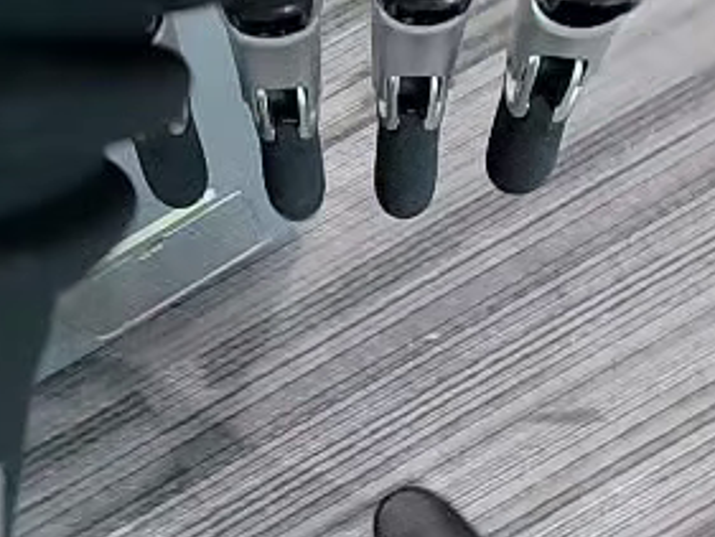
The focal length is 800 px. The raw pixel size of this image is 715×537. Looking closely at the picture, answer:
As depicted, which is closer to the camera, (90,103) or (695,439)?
(90,103)

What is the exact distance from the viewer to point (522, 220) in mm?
593

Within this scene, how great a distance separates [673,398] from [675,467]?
47mm

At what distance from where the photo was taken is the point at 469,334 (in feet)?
1.862

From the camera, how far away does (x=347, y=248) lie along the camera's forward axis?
0.588 metres

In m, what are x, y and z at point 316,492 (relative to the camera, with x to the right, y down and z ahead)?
(-0.028, 0.153, 0.533)

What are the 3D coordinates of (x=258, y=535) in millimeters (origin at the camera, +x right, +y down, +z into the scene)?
(-68, 182, 524)

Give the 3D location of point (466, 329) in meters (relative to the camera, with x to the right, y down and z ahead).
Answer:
(0.077, 0.043, 0.569)

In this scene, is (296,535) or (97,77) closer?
(97,77)

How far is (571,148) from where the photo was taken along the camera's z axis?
60.8 cm

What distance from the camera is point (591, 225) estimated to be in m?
0.590

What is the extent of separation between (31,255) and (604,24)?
0.088 metres

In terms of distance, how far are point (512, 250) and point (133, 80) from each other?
537mm

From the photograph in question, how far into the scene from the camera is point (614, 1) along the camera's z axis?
0.108 meters

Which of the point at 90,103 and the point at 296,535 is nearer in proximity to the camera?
the point at 90,103

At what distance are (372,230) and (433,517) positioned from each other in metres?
0.212

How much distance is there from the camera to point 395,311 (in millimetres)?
573

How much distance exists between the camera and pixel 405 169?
0.597 ft

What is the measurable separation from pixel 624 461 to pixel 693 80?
0.283 meters

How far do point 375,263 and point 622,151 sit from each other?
0.195 m

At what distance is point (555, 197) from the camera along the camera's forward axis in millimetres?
598
